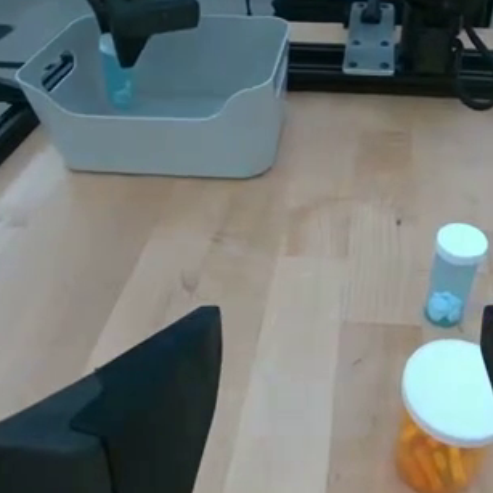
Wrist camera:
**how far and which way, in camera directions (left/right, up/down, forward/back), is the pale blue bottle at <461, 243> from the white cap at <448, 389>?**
2.5 centimeters right, 5.7 centimeters up, 6.8 centimeters forward.

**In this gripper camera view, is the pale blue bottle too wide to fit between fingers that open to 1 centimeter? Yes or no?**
Yes.

